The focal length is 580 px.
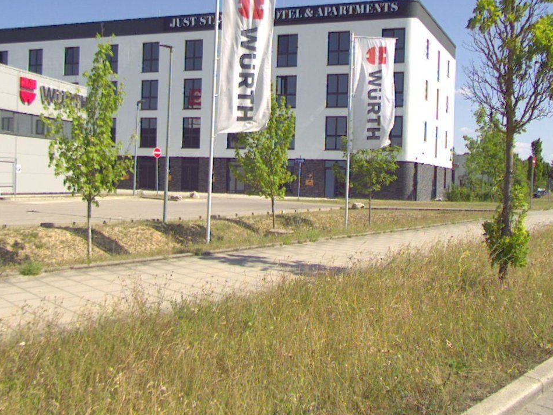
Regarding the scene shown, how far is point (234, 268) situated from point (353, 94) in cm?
1353

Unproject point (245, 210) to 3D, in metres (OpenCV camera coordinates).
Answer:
(-1.49, 0.15, 26.95)

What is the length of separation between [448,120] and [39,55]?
38670 mm

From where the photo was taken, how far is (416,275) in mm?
8057

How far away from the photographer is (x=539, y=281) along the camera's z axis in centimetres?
737

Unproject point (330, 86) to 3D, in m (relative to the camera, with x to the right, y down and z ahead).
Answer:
(4.17, -9.04, 44.98)

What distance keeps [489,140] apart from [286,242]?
112 ft

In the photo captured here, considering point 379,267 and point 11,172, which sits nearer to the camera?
point 379,267

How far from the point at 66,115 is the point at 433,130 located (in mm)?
40567

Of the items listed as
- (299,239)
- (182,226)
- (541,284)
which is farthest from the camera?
(182,226)

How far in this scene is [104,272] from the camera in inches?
302

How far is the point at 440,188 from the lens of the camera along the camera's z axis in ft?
171

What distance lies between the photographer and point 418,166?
44799 millimetres

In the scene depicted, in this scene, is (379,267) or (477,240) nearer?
(379,267)

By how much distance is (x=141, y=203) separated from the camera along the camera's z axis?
28912 millimetres

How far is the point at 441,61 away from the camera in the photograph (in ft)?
167

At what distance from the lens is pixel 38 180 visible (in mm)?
31739

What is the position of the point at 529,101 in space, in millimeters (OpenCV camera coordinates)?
(3317, -1349, 7825)

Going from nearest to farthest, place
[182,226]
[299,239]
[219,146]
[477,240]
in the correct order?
[477,240] → [299,239] → [182,226] → [219,146]

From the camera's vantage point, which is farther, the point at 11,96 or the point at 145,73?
the point at 145,73

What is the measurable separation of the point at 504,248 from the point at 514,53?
2.48 metres

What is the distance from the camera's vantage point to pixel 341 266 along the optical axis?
9035mm

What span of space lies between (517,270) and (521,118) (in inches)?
76.4
